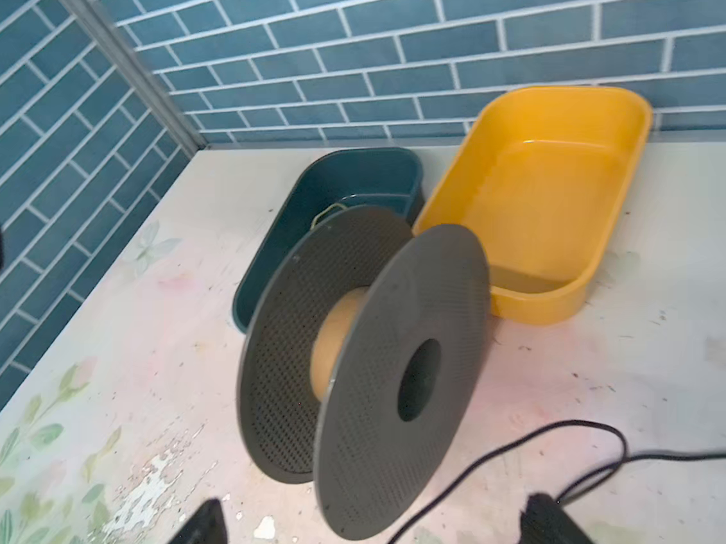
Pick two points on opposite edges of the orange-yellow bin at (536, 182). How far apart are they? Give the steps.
Real size ≈ 16.5 cm
Opposite edges: (455, 158), (614, 224)
Size in pixels = sqrt((614 - 455)^2 + (224 - 158)^2) = 172 px
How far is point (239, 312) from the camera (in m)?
0.448
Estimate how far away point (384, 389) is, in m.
0.251
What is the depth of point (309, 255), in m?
0.268
